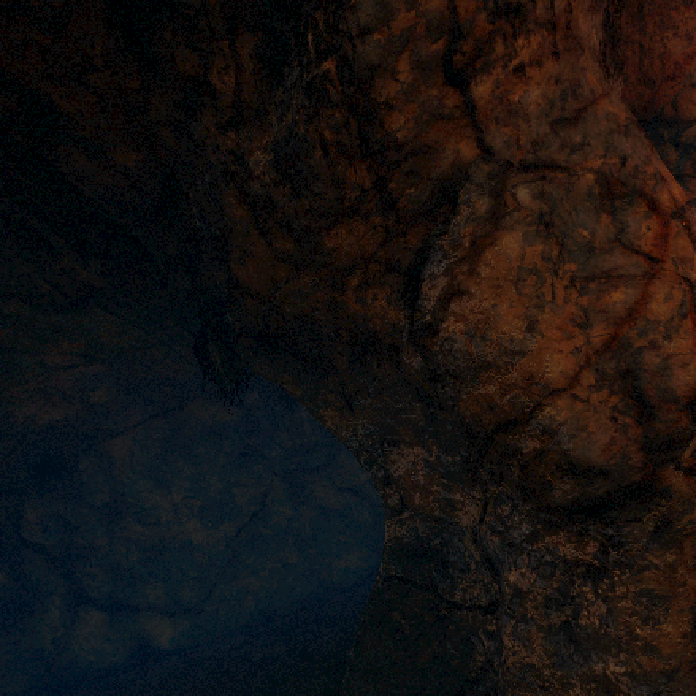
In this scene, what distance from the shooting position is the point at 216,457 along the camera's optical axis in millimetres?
9831

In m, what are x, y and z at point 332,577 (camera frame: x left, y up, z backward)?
(0.32, -4.49, -9.41)

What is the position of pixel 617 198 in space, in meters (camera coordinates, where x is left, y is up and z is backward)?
(-1.40, 0.76, -2.77)

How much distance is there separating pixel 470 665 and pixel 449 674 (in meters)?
0.19

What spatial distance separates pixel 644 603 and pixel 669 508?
498 mm

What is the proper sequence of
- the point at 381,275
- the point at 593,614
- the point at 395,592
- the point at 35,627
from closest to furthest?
the point at 593,614
the point at 381,275
the point at 395,592
the point at 35,627

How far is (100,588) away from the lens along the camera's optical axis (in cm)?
850

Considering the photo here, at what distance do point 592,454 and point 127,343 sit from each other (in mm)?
6514

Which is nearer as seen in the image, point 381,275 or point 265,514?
point 381,275

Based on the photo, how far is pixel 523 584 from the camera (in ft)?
10.3

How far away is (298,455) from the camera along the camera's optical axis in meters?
10.6

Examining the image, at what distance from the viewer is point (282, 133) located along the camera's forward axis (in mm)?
3116

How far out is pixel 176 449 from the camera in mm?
9464

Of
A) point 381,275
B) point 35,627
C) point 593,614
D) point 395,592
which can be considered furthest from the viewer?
point 35,627

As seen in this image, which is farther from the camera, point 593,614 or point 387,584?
point 387,584

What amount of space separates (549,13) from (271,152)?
63.2 inches

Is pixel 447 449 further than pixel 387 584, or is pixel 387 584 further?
pixel 387 584

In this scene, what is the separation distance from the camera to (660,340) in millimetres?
2621

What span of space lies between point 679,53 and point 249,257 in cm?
326

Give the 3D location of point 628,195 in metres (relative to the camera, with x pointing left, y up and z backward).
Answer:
(-1.46, 0.78, -2.77)

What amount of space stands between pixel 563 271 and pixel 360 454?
3.04m

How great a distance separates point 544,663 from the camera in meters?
2.73

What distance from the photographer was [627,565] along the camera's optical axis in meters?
2.55
